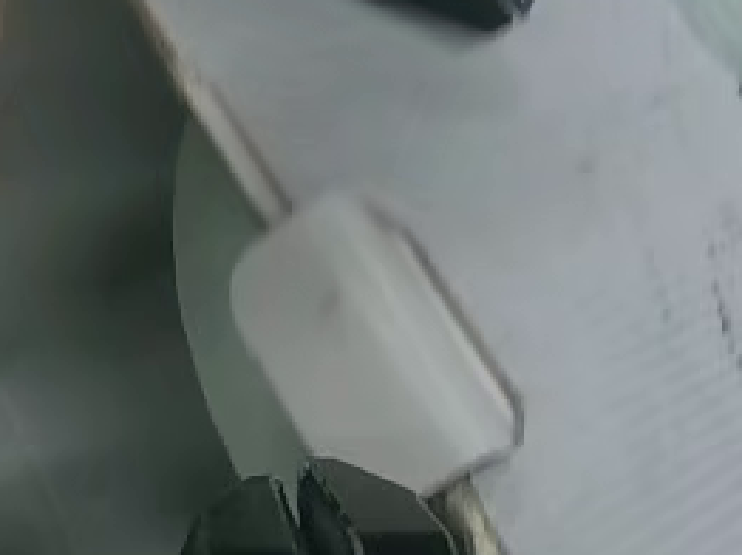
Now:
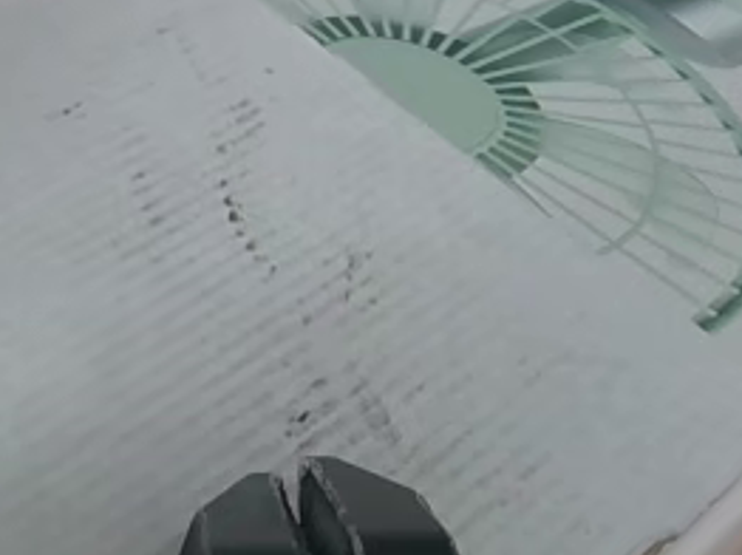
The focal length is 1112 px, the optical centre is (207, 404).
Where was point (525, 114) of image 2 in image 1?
out of view
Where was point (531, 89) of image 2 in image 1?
out of view
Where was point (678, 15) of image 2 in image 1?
out of view
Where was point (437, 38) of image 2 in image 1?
out of view
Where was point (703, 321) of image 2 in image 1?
out of view
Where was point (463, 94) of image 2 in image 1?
out of view
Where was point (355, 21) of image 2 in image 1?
out of view
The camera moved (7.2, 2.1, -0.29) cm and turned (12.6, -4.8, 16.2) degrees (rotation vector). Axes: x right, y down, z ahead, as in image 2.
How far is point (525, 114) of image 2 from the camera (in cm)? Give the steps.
In image 1: out of view, so can't triangulate
Depth ≈ 16.6 cm
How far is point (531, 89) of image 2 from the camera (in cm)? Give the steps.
In image 1: out of view, so can't triangulate
Depth ≈ 17.2 cm
